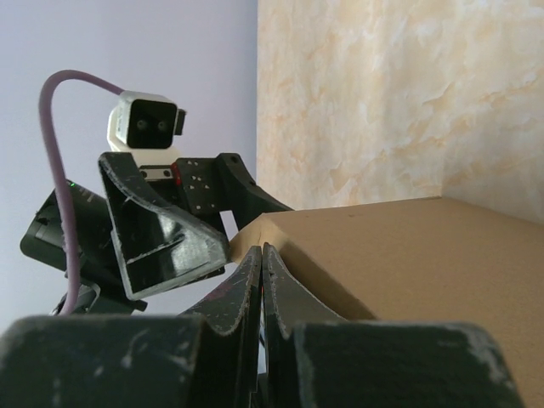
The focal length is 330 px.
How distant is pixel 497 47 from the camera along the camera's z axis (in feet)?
0.62

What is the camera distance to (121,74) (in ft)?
2.02

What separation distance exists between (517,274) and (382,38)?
0.761ft

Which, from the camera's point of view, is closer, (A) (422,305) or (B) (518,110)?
(A) (422,305)

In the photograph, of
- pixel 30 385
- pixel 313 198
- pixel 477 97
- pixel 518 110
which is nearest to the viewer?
pixel 30 385

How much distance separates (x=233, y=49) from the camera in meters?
0.67

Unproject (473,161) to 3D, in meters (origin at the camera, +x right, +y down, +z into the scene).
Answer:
(0.125, -0.028, 0.205)

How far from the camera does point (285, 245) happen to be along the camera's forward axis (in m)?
0.15

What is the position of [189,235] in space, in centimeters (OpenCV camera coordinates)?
(-4.6, 1.6, 18.7)

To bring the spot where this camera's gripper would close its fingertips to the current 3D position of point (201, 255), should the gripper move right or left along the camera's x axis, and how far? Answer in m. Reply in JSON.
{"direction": "left", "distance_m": 0.035}

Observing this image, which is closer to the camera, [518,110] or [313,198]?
[518,110]

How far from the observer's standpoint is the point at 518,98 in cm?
17.8

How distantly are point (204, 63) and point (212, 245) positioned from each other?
574 mm

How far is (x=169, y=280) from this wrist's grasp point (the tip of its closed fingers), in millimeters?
81

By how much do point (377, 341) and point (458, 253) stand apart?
0.13 metres

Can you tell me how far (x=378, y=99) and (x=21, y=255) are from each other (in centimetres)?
66.7

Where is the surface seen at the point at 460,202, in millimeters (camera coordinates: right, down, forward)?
(120, -3, 211)

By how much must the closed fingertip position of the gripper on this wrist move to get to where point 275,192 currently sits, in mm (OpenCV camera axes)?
(10, -44, 416)

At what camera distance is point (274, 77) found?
55.2cm

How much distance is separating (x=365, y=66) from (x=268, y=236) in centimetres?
22.4

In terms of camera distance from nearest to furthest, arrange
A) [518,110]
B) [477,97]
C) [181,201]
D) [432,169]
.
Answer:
[518,110]
[477,97]
[432,169]
[181,201]

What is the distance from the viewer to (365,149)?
31.5 cm

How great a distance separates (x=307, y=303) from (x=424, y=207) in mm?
144

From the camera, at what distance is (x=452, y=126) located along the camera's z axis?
0.718 ft

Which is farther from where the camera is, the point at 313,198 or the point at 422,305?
the point at 313,198

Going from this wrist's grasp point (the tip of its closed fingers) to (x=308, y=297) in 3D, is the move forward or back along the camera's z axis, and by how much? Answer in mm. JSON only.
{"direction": "back", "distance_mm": 59}

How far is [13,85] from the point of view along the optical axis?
0.57 metres
